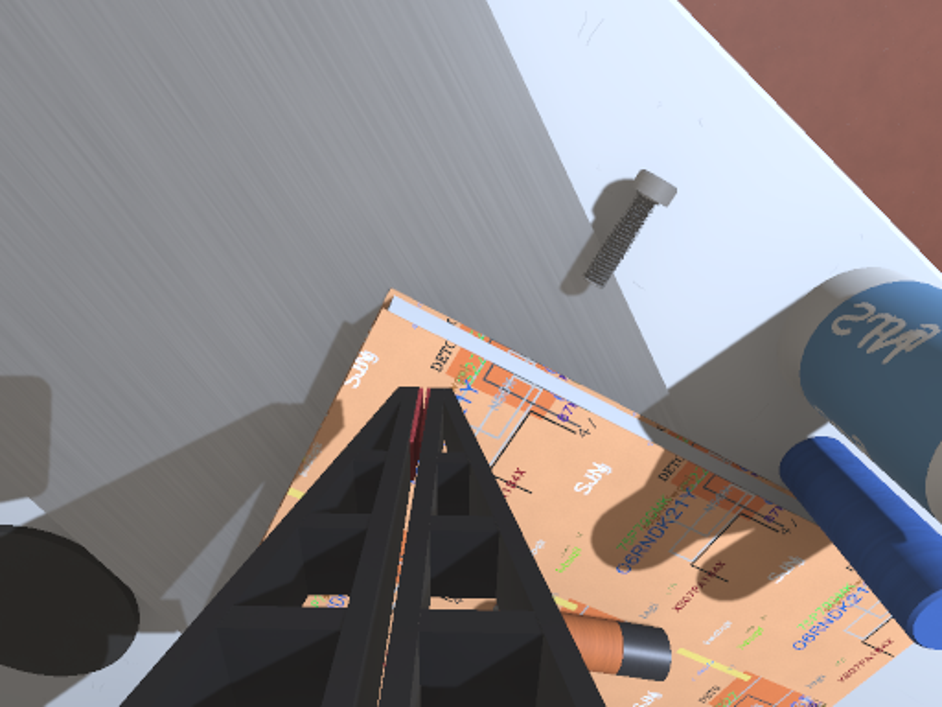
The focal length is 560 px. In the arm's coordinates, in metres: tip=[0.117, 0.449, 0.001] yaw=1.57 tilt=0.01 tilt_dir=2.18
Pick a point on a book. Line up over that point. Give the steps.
Book: pixel (630, 525)
Spot straight below the gripper: (438, 311)
Error right in the image ≈ 0.068 m
Error up in the image ≈ -0.072 m
Image right, in the arm's axes = (cos(yaw), sin(yaw)) = (cos(1.57), sin(1.57)) = (0.001, 1.000)
Image up, in the arm's axes = (-sin(yaw), cos(yaw)) = (-1.000, 0.001)
Move = error right × image right + error up × image up = 0.068 × (0.001, 1.000) + (-0.072) × (-1.000, 0.001) = (0.072, 0.068) m
New position = tip + move = (0.117, 0.449) + (0.072, 0.068) = (0.189, 0.517) m
Length of the move = √(0.072² + 0.068²) = 0.099 m
Lined up before moving (within 0.02 m)? 0.099 ≥ 0.02, so no
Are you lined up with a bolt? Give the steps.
Bolt: pixel (626, 231)
Spot straight below the gripper: (438, 311)
Error right in the image ≈ 0.056 m
Error up in the image ≈ 0.029 m
Image right, in the arm's axes = (cos(yaw), sin(yaw)) = (cos(1.57), sin(1.57)) = (0.001, 1.000)
Image up, in the arm's axes = (-sin(yaw), cos(yaw)) = (-1.000, 0.001)
Move = error right × image right + error up × image up = 0.056 × (0.001, 1.000) + 0.029 × (-1.000, 0.001) = (-0.029, 0.056) m
New position = tip + move = (0.117, 0.449) + (-0.029, 0.056) = (0.088, 0.505) m
Length of the move = √((-0.029)² + 0.056²) = 0.063 m
Lined up (within 0.02 m)? 0.063 ≥ 0.02, so no
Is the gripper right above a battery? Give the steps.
Battery: pixel (620, 647)
Spot straight below the gripper: (438, 311)
Error right in the image ≈ 0.067 m
Error up in the image ≈ -0.115 m
Image right, in the arm's axes = (cos(yaw), sin(yaw)) = (cos(1.57), sin(1.57)) = (0.001, 1.000)
Image up, in the arm's axes = (-sin(yaw), cos(yaw)) = (-1.000, 0.001)
Move = error right × image right + error up × image up = 0.067 × (0.001, 1.000) + (-0.115) × (-1.000, 0.001) = (0.115, 0.067) m
New position = tip + move = (0.117, 0.449) + (0.115, 0.067) = (0.232, 0.516) m
Length of the move = √(0.115² + 0.067²) = 0.133 m
Lined up (within 0.02 m)? 0.133 ≥ 0.02, so no
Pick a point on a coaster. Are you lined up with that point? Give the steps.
Coaster: pixel (59, 606)
Spot straight below the gripper: (438, 311)
Error right in the image ≈ -0.162 m
Error up in the image ≈ -0.136 m
Image right, in the arm's axes = (cos(yaw), sin(yaw)) = (cos(1.57), sin(1.57)) = (0.001, 1.000)
Image up, in the arm's axes = (-sin(yaw), cos(yaw)) = (-1.000, 0.001)
Move = error right × image right + error up × image up = -0.162 × (0.001, 1.000) + (-0.136) × (-1.000, 0.001) = (0.136, -0.162) m
New position = tip + move = (0.117, 0.449) + (0.136, -0.162) = (0.253, 0.287) m
Length of the move = √(0.136² + (-0.162)²) = 0.212 m
Lined up (within 0.02 m)? 0.212 ≥ 0.02, so no
